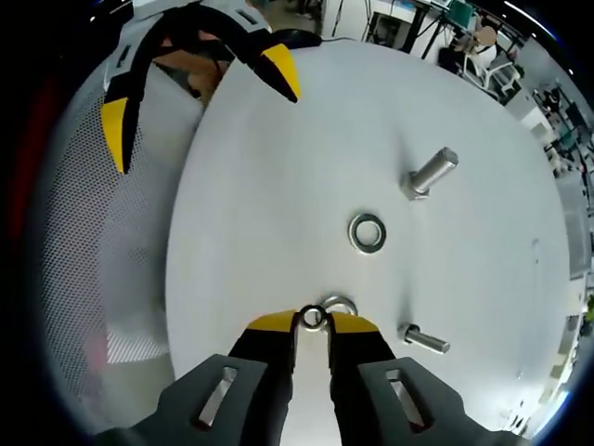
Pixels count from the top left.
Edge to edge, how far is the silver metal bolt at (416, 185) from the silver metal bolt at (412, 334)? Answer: Approximately 12 cm.
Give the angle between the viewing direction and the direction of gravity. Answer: Approximately 16 deg.
